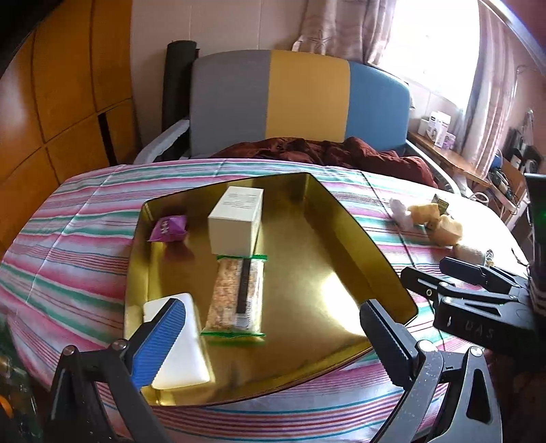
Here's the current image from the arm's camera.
1. Tell me the distance between the camera and the spot at pixel 398,101. (Unit: inches)
30.1in.
2. how far away is the spot at pixel 121,246 from the spot at pixel 398,101
(Unit: inches)
49.3in.
3. need distance the spot at pixel 230,242 to the spot at pixel 420,342
(Unit: inches)
8.3in.
4. How do the spot at pixel 312,368 and the spot at pixel 290,133 compare, which is closer to the camera?
The spot at pixel 312,368.
5. is the spot at pixel 261,184 closer than 5in to the camera
No.
6. hey which is further back, the spot at pixel 420,342 or the spot at pixel 121,246
The spot at pixel 121,246.
7. Need depth of the spot at pixel 230,242 from the camera. (Unit: inches)
9.4in.
8. What is the distance between the spot at pixel 261,184 and the spot at pixel 312,368, measured point to point, in inches?
10.6in.
